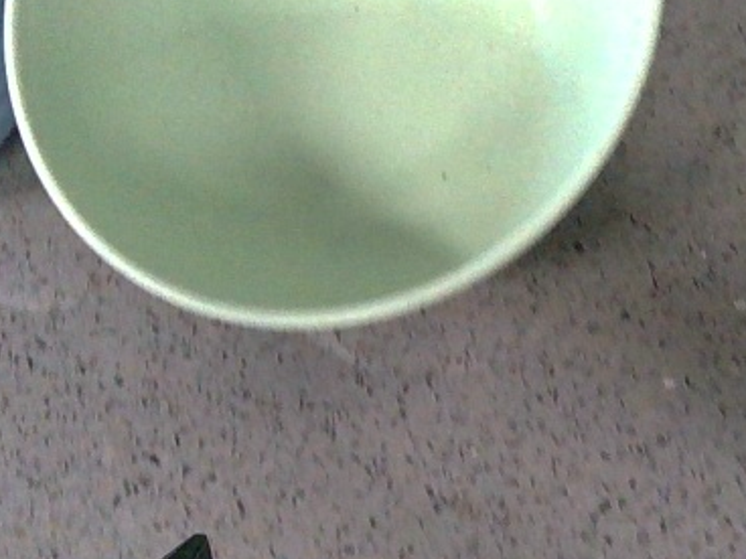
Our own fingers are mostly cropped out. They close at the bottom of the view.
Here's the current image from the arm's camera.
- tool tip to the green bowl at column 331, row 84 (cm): 16.1
